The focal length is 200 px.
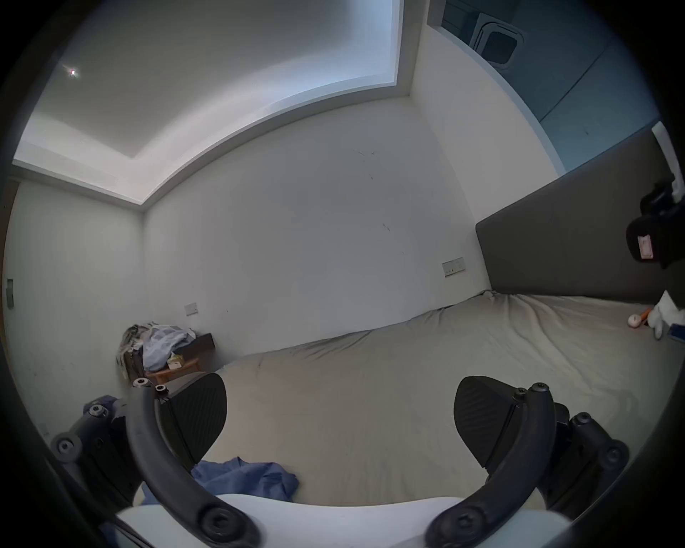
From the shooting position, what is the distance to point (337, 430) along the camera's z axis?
0.408 metres

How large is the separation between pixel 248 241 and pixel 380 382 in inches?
53.53

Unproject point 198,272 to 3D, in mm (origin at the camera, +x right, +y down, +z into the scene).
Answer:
(-1273, -29, 1508)

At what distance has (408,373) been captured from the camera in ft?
1.996

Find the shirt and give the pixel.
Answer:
(253, 478)

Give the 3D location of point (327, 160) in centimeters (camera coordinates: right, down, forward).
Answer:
(-11.9, -89.3, 141.6)

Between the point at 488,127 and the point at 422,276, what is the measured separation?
105.3 cm

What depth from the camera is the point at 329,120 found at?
1.430 meters

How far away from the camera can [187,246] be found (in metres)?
1.535

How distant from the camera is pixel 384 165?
1.368m

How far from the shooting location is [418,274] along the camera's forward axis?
4.343ft

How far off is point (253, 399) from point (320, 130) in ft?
6.225

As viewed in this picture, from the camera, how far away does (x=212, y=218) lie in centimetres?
151.2

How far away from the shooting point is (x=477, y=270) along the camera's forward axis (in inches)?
50.07

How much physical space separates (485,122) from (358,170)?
0.955m

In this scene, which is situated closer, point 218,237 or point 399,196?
point 399,196

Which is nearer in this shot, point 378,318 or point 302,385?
point 302,385
